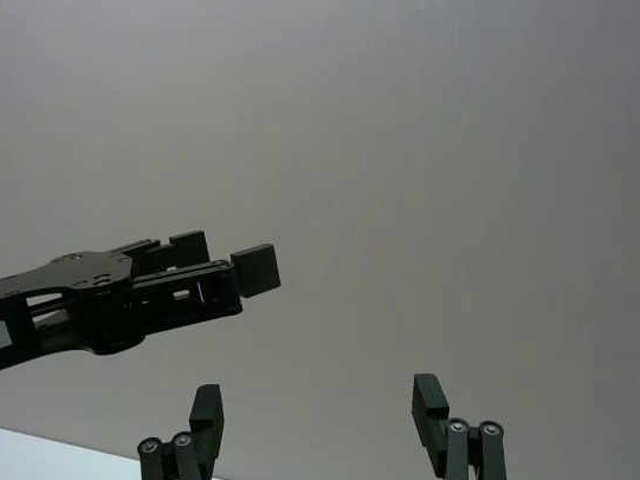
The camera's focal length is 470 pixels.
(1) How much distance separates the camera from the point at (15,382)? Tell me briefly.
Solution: The point at (15,382) is at a depth of 58.9 cm.
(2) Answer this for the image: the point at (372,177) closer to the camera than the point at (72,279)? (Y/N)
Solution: N
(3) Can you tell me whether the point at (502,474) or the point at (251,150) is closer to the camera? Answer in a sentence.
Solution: Comparing the point at (502,474) with the point at (251,150), the nearer to the camera is the point at (502,474).
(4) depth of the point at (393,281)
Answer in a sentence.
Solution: The camera is separated from the point at (393,281) by 41.0 cm.
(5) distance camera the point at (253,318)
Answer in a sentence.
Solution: From where the picture was taken, the point at (253,318) is about 46.2 cm away.
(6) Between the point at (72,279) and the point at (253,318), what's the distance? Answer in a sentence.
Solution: From the point at (72,279) to the point at (253,318) it is 30.1 cm.
